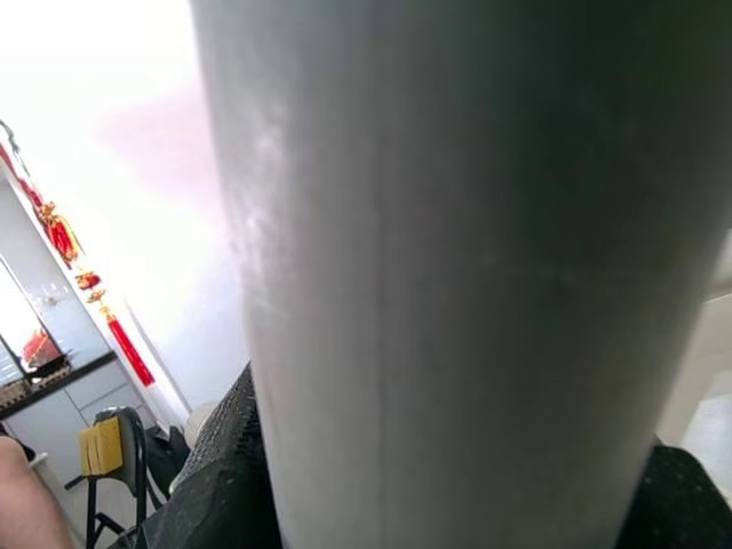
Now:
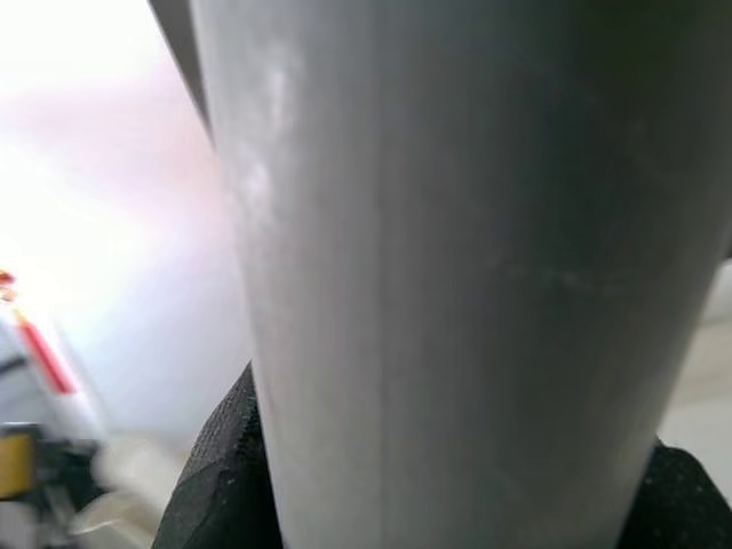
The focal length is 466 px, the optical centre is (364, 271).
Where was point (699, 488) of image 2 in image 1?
on the gripper
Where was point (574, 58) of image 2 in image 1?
on the gripper
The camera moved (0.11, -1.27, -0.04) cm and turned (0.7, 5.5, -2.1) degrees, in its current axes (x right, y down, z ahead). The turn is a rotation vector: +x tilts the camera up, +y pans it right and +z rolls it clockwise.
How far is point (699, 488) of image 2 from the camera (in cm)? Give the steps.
Same point in image 1: it moves with the camera, so can't triangulate
Estimated depth ≈ 6.2 cm
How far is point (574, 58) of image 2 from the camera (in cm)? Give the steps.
Same point in image 1: it moves with the camera, so can't triangulate
Estimated depth ≈ 4.2 cm
